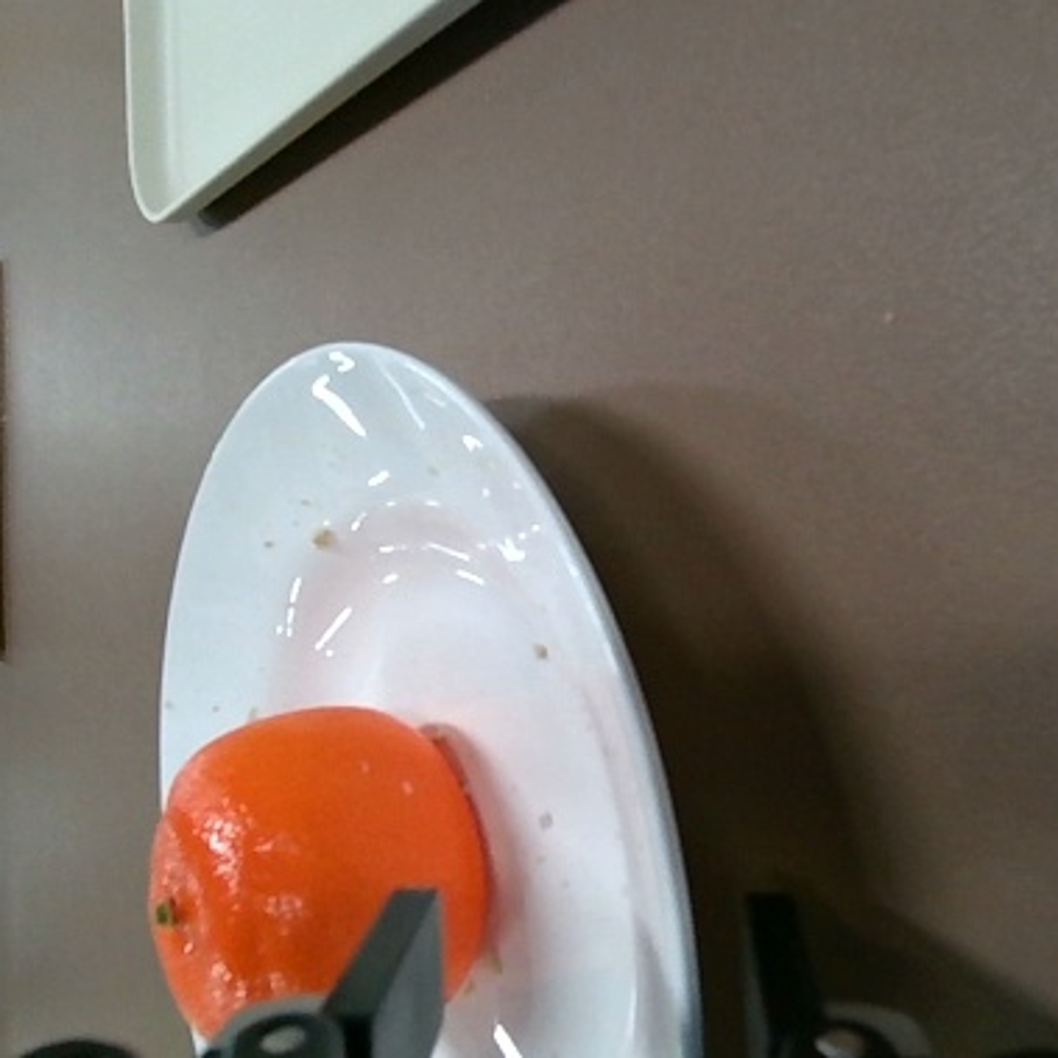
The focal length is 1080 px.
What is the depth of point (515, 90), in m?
0.230
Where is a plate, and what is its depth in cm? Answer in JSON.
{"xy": [383, 556], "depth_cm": 25.5}
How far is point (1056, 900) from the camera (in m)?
0.143
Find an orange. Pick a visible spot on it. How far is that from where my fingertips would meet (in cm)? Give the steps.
Where the fingertips would meet: pixel (594, 953), depth ≈ 16.4 cm
Orange: pixel (302, 813), depth ≈ 20.7 cm
Ahead = object depth - fingertip depth = 20.7 - 16.4 = 4.3 cm
Right of the fingertips ≈ -5.9 cm
Down from the fingertips ≈ -1.1 cm
Straight-line distance = √(ahead² + right² + down²) = √(4.3² + (-5.9)² + (-1.1)²) = 7.4 cm
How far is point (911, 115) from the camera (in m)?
0.156
